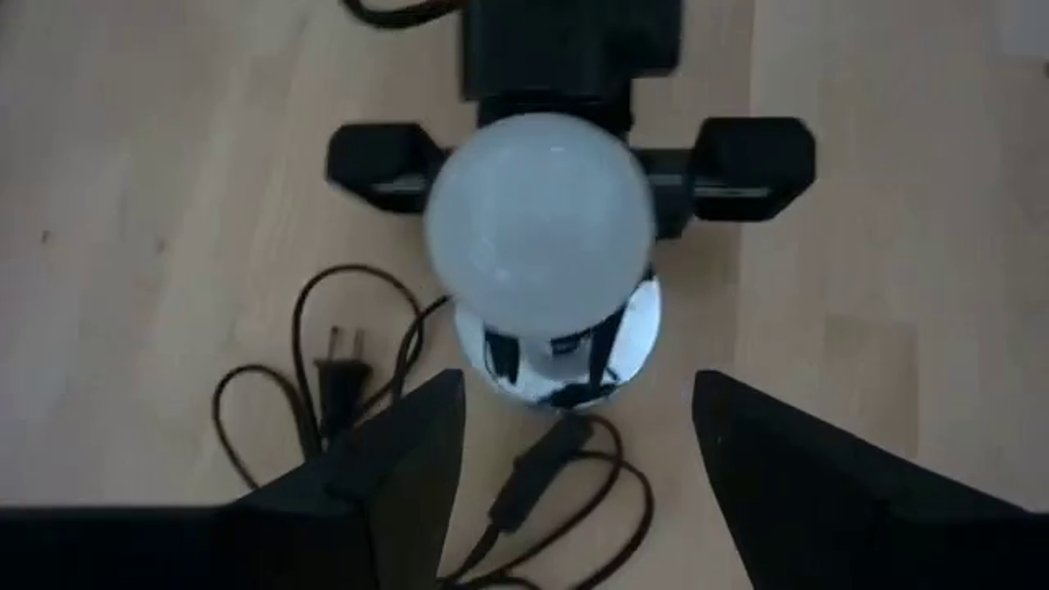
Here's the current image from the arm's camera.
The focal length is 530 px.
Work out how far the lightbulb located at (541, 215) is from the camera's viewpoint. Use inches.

4.8

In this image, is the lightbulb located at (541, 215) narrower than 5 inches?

yes

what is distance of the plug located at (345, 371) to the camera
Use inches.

10.6

